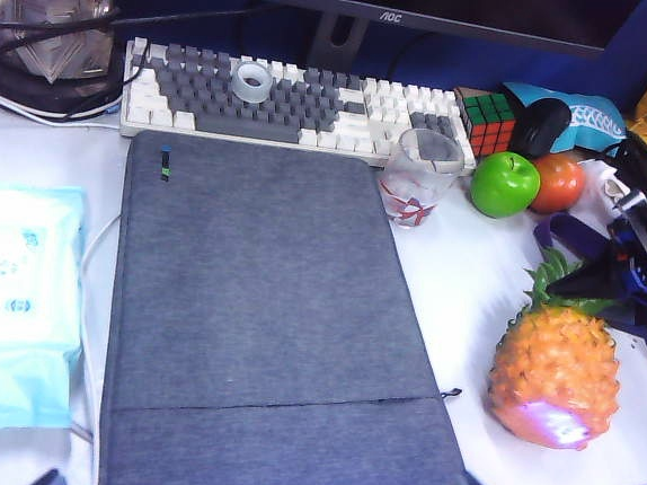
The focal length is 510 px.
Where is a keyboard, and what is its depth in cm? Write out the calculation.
Location: (316, 109)
Opposite edges: (126, 86), (463, 127)
Size in pixels = √((463 − 126)² + (127 − 86)²) = 339 px
Physical size ≈ 42.8 cm
Distance = focal length × physical size ÷ size in pixels = 510 × 42.8 ÷ 339 = 64.4 cm
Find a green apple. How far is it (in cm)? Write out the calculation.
Location: (506, 181)
Opposite edges: (505, 151), (505, 215)
Size in pixels = 215 − 151 = 64 px
Physical size ≈ 8.1 cm
Distance = focal length × physical size ÷ size in pixels = 510 × 8.1 ÷ 64 = 64.5 cm
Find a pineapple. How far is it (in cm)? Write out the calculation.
Location: (554, 386)
Opposite edges: (528, 441), (592, 299)
Size in pixels = √((592 − 528)² + (441 − 299)²) = 156 px
Physical size ≈ 14.4 cm
Distance = focal length × physical size ÷ size in pixels = 510 × 14.4 ÷ 156 = 47.1 cm
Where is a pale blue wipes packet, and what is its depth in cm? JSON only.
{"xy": [8, 239], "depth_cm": 39.3}
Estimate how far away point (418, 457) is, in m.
0.409
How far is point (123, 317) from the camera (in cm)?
41.1
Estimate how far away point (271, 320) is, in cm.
45.2
